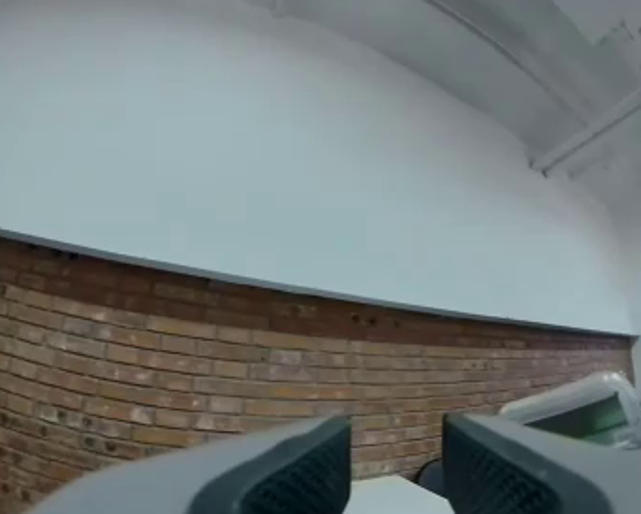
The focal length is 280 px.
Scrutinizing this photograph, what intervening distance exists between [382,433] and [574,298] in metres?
1.592

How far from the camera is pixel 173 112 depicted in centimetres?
105.3

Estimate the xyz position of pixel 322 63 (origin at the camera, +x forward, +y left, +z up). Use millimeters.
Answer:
(1414, 35, 1043)

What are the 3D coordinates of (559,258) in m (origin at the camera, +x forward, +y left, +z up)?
(1.482, -1.593, 0.016)

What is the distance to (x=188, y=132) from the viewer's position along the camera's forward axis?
1.038m

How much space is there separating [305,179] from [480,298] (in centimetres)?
92.1

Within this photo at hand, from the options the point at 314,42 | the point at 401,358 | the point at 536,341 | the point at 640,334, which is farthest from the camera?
the point at 640,334

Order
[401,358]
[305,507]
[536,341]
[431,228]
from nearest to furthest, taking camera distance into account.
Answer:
[305,507]
[401,358]
[431,228]
[536,341]

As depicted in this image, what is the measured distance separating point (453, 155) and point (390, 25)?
3.047ft

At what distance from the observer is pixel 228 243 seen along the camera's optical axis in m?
0.930

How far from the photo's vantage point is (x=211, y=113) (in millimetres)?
1096

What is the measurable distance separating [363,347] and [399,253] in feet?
1.316

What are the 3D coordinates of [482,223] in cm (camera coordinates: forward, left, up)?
(133.3, -84.1, 19.5)

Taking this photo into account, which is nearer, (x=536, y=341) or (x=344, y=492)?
(x=344, y=492)

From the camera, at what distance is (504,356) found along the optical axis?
121.3 centimetres

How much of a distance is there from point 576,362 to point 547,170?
154.7 cm

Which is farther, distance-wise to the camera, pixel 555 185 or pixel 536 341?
pixel 555 185

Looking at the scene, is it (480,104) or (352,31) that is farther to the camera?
(480,104)

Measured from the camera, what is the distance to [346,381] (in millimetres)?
991

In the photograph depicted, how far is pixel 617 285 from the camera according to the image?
67.82 inches

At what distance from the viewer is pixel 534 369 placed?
4.058 feet

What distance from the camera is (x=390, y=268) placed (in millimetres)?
1062

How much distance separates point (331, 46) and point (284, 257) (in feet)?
4.448
